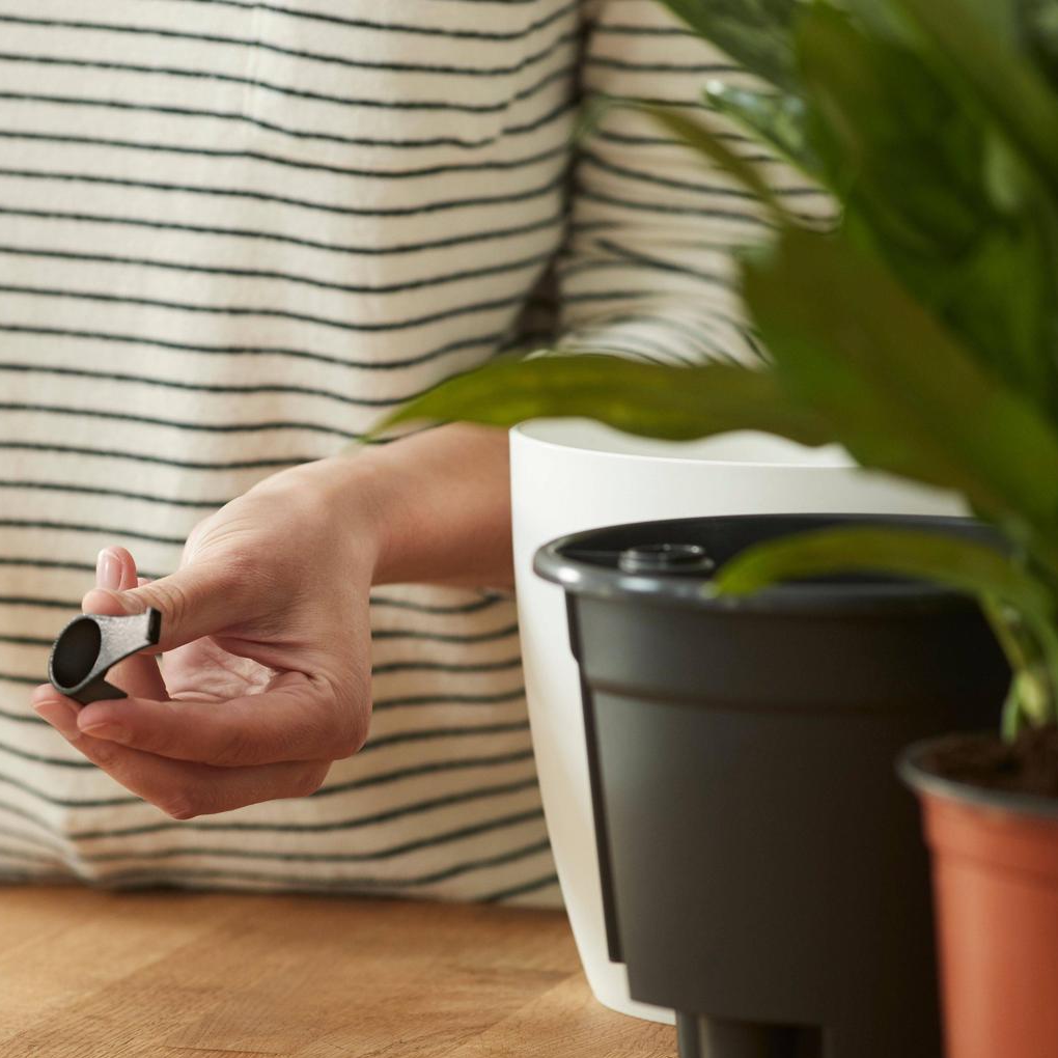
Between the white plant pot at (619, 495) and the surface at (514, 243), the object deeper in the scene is the surface at (514, 243).
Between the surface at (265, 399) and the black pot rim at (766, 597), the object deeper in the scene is the surface at (265, 399).
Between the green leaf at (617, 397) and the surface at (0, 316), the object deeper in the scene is the surface at (0, 316).
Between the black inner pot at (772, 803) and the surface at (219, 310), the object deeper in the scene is the surface at (219, 310).
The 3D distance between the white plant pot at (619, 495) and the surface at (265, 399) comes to 316 mm.
